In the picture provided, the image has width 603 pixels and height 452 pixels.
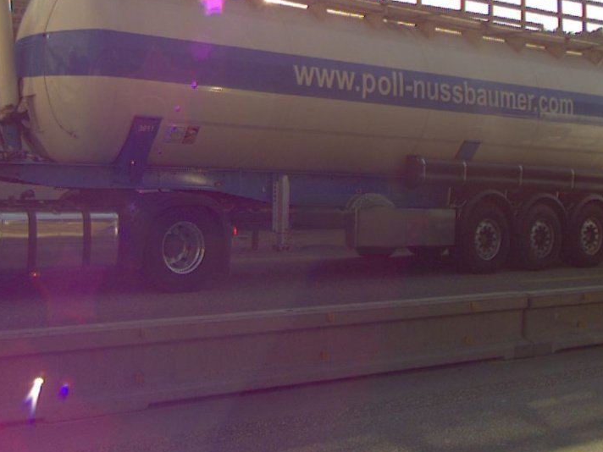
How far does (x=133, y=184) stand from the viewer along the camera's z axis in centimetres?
1011

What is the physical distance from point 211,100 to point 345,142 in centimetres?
247

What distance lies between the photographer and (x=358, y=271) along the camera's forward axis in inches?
476

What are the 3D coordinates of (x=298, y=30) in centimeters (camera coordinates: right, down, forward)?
(-5, -243, 1081)

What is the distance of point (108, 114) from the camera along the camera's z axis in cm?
925

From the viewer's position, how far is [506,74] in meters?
13.5

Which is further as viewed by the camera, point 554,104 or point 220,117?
point 554,104

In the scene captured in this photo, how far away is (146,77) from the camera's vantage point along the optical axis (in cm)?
929

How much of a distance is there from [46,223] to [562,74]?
9.27m

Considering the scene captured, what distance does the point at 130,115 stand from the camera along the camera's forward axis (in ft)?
30.7

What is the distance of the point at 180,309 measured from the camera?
826cm

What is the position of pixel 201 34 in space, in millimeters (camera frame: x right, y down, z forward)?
(-1178, -2184, 9762)

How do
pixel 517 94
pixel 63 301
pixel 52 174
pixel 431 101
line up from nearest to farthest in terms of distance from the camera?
pixel 63 301 → pixel 52 174 → pixel 431 101 → pixel 517 94

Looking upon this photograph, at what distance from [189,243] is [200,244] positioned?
214 mm

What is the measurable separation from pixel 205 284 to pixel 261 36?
3.04m

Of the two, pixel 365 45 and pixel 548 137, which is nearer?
pixel 365 45

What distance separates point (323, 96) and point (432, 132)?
2233 mm

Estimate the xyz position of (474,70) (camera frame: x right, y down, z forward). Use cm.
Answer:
(253, -225, 1304)

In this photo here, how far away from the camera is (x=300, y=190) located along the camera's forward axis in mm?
11644

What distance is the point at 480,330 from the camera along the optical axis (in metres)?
7.20

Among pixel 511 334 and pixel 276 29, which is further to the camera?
pixel 276 29

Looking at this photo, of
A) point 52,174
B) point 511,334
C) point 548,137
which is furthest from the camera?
point 548,137

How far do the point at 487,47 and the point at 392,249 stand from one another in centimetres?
382
